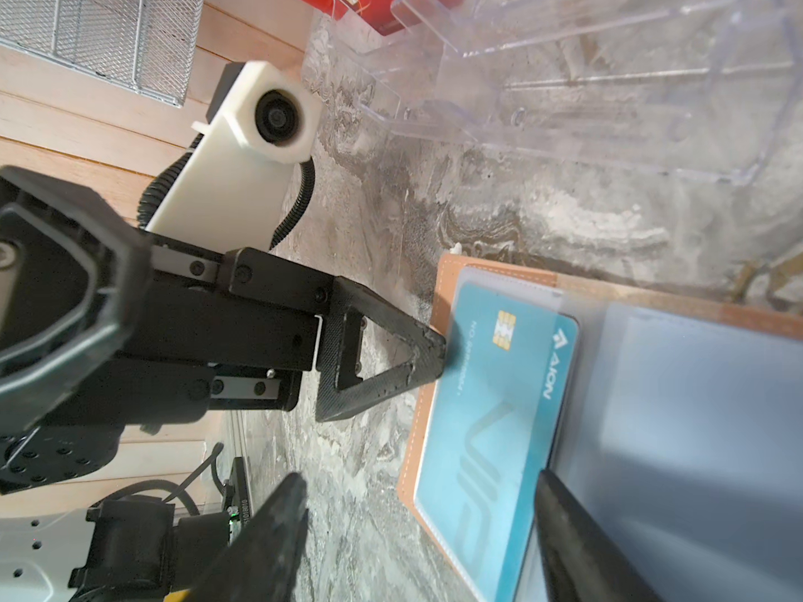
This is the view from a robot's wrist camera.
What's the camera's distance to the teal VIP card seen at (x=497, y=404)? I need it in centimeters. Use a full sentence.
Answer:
The range from the camera to the teal VIP card seen at (x=497, y=404) is 12.5 cm.
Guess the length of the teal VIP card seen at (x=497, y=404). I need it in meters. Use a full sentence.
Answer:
The physical length of the teal VIP card seen at (x=497, y=404) comes to roughly 0.093 m.
